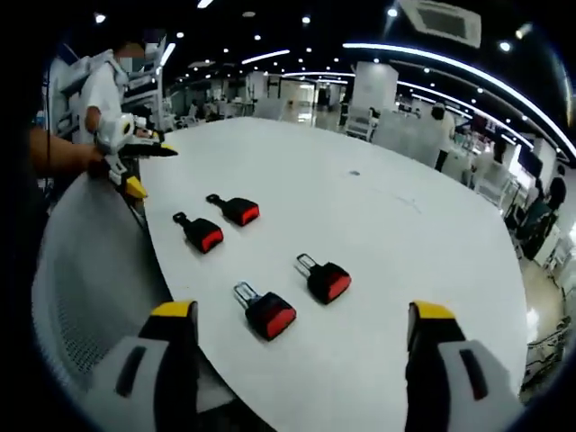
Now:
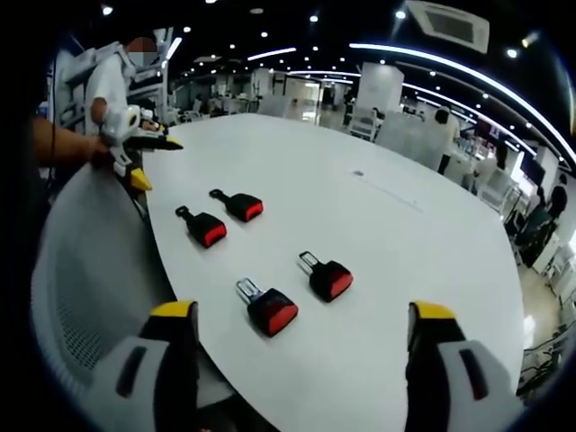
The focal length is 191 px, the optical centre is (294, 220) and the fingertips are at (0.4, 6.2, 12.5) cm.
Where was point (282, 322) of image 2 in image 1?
[280, 326]
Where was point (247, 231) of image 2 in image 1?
[244, 235]
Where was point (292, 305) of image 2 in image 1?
[290, 308]
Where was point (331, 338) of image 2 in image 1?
[329, 340]
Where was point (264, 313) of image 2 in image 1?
[263, 317]
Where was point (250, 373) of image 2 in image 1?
[249, 375]
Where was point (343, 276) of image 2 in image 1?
[341, 278]
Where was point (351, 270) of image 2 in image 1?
[349, 272]
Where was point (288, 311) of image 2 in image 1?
[286, 315]
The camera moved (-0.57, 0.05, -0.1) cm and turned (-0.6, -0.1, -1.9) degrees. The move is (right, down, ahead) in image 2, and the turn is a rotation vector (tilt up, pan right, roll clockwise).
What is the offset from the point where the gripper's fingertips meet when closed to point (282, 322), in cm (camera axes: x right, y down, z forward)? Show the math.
In image 1: (280, 326)
Lens distortion: too large to triangulate
Depth by eye ≈ 20.0 cm
Right of the camera ≈ -1.4 cm
Down from the camera ≈ 11.9 cm
From the fingertips = (right, down, depth) - fingertips = (-1.4, 11.9, 20.0) - (0.4, 6.2, 12.5) = (-1.8, 5.7, 7.5) cm
If I closed now, would that point be between the fingertips? no
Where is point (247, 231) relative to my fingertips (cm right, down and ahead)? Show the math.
In image 1: (244, 235)
Lens distortion: small
Corrected for the turn = (244, 235) rotated by (0.6, 0.1, 1.9) degrees = (244, 231)
Disparity in x = 244 - 247 = -3 px, too small to triangulate
Depth by eye ≈ 34.3 cm
Right of the camera ≈ -8.6 cm
Down from the camera ≈ 2.0 cm
From the fingertips = (right, down, depth) - fingertips = (-8.6, 2.0, 34.3) - (0.4, 6.2, 12.5) = (-9.0, -4.2, 21.8) cm
If I closed now, would that point be between the fingertips? no
